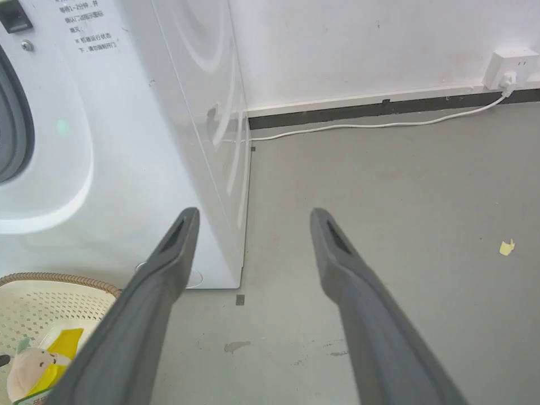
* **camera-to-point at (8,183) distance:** 0.325 meters.
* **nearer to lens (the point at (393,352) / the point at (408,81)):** The point at (393,352).
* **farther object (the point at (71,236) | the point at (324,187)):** The point at (324,187).
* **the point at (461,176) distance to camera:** 0.658 meters.
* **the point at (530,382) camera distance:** 0.399 meters.
